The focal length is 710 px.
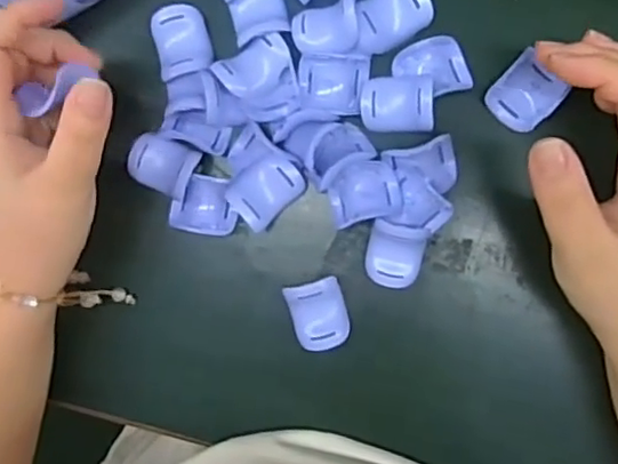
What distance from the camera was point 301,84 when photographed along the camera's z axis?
0.374 m

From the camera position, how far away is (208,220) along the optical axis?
1.268ft

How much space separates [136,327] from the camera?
15.58 inches

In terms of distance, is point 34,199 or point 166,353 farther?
point 166,353

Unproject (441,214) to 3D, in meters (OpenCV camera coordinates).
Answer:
(0.070, -0.009, 0.376)

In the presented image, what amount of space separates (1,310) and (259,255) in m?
0.135

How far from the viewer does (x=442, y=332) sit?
385 mm

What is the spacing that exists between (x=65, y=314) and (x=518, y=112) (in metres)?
0.267

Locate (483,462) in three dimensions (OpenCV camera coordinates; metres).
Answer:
(0.094, 0.123, 0.380)

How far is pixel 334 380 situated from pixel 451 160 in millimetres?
136

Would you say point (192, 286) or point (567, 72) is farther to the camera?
point (192, 286)

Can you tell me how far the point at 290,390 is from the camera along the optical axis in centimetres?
39.5

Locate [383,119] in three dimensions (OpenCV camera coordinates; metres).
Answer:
(0.039, -0.059, 0.369)

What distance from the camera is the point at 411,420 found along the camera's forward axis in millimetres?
389

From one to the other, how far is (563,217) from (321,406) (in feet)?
0.569

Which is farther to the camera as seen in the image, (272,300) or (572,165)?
(272,300)

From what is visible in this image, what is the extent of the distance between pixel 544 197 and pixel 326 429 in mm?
182

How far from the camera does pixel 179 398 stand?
396 mm

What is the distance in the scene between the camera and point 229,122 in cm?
38.7

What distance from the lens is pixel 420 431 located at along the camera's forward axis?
387mm

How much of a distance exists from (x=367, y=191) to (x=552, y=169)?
0.110 m
